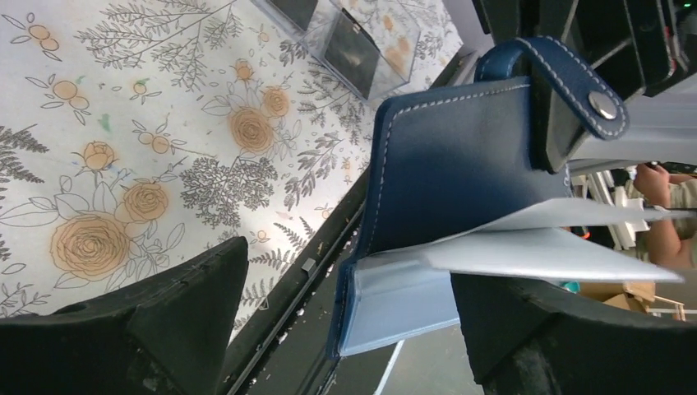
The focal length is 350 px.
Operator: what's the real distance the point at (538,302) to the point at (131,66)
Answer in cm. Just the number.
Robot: 28.6
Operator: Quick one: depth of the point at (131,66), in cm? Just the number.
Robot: 24.8
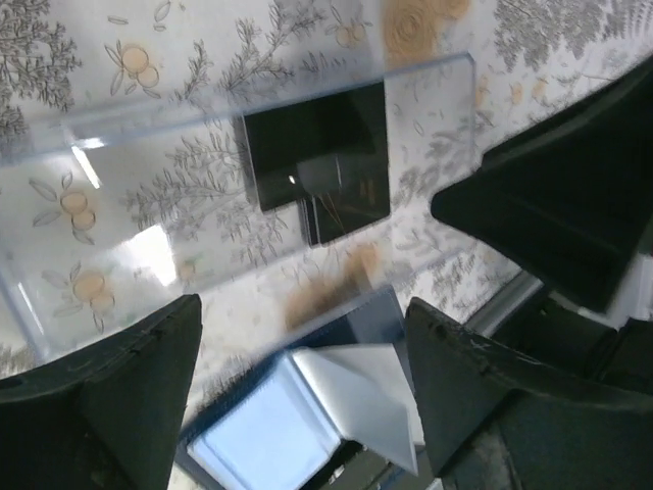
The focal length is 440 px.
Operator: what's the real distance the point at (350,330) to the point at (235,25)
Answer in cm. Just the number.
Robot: 17.2
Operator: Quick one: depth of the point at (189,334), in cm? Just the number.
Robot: 13.3
